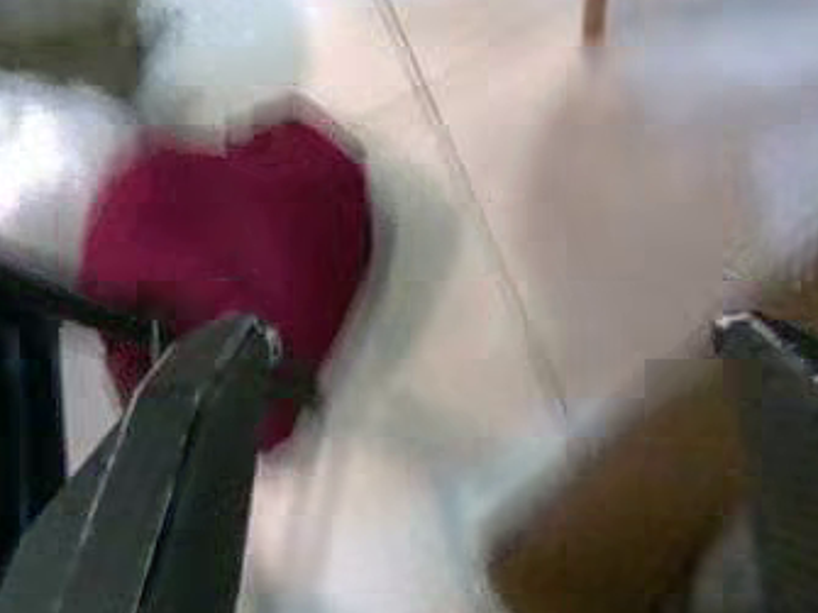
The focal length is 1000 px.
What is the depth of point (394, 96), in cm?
105.9
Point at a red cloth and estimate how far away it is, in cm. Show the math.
Position in the image: (255, 228)
Endpoints: (103, 191), (367, 261)
Span in pixels = √((367 - 103)² + (261 - 191)²) = 273 px
True span ≈ 25.4 cm
Depth = focal length × true span / span in pixels = 1000 × 25.4 / 273 = 93.0 cm
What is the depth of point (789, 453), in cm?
9.5
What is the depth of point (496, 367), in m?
0.883
